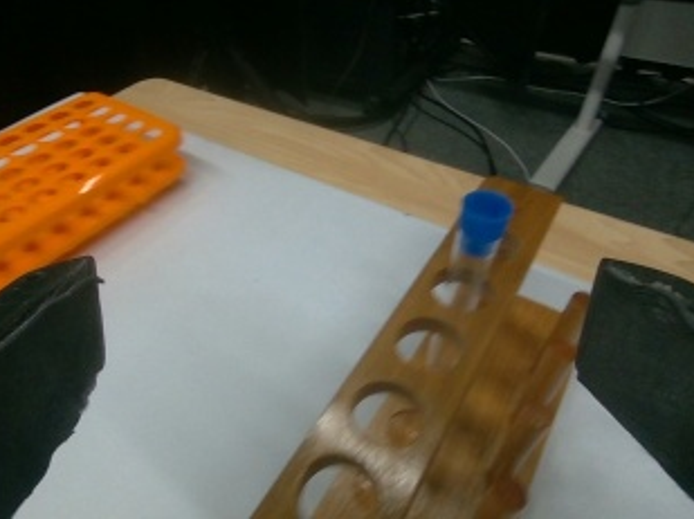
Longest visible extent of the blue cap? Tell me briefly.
Somewhere around 0.022 m.
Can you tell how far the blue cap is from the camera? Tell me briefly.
That's 0.164 m.
